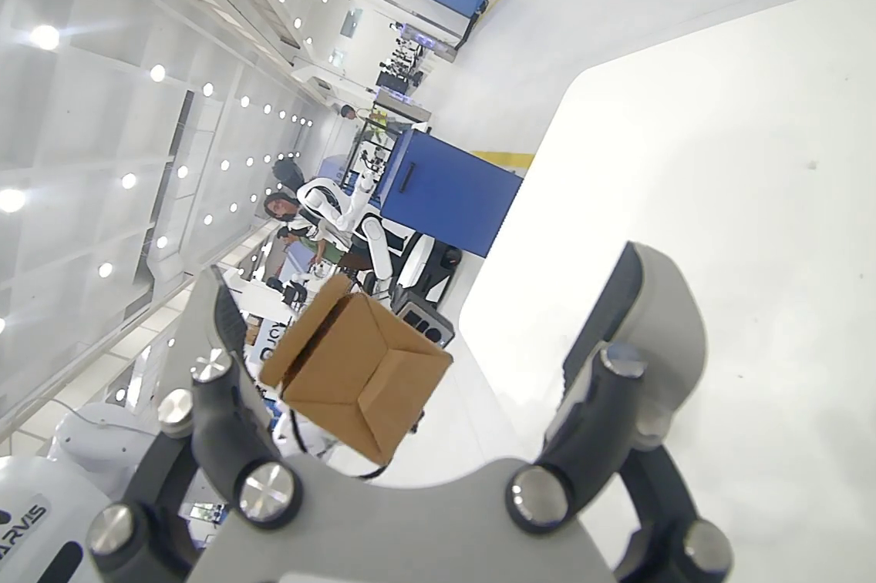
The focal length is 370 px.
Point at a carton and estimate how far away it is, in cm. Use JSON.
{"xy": [365, 376], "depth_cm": 24.2}
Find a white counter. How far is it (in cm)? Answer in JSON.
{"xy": [703, 161], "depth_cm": 40.3}
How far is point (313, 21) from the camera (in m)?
6.532
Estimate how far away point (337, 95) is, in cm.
673.0
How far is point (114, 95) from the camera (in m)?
4.194
